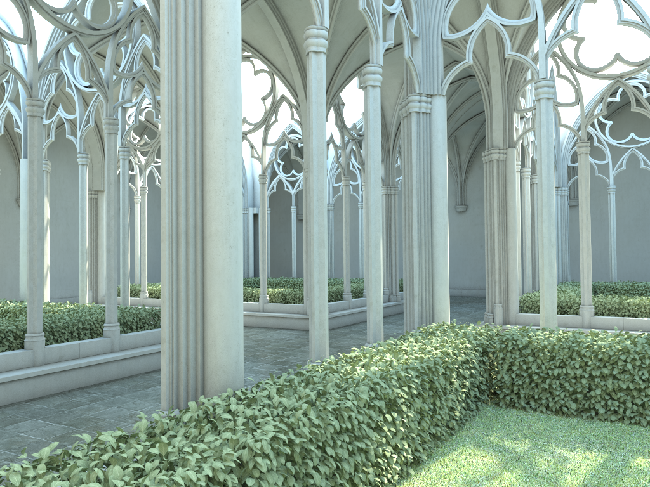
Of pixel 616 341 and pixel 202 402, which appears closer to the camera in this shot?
pixel 202 402

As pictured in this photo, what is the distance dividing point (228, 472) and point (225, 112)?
7.60 ft

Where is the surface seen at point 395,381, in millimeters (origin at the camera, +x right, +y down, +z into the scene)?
(548, 1069, 4358)

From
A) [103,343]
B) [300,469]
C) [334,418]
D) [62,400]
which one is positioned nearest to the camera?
[300,469]

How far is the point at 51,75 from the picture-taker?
1237cm

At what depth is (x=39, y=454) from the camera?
2567 millimetres

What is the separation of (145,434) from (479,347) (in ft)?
13.9

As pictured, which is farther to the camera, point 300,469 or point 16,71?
point 16,71

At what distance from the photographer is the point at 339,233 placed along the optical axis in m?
28.5

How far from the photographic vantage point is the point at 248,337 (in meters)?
12.8

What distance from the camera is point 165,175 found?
3.79 meters

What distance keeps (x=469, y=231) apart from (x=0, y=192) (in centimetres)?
1874

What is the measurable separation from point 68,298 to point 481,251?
17.3 meters

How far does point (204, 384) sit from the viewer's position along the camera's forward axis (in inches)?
152

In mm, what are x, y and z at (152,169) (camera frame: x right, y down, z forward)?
(-6354, -2726, 20754)

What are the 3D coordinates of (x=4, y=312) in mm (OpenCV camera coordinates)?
(-6567, 1422, 11520)

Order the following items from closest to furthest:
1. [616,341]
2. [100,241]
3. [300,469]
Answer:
[300,469], [616,341], [100,241]

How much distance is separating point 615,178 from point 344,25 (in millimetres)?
14455

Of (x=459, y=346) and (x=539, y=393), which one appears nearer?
(x=459, y=346)

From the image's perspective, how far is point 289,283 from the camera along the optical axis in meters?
23.6

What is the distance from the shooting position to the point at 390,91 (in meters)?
17.4

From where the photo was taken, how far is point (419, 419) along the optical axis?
471 centimetres

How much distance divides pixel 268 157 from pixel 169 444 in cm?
2321
